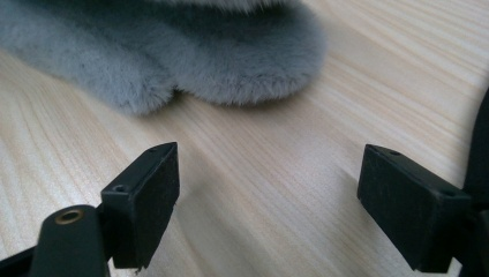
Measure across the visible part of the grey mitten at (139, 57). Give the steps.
Physical size ~ 16.8 cm
Edge pixels: (20, 57), (322, 57)
Size in the image = 322 - 20 = 302 px
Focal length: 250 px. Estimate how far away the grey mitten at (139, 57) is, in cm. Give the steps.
Depth = focal length * physical size / size in the image = 250 * 16.8 / 302 = 13.9 cm
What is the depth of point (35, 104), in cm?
13.5
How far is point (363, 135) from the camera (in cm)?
11.8
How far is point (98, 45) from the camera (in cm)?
13.0
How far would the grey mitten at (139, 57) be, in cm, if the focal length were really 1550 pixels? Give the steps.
Depth = focal length * physical size / size in the image = 1550 * 16.8 / 302 = 86.2 cm
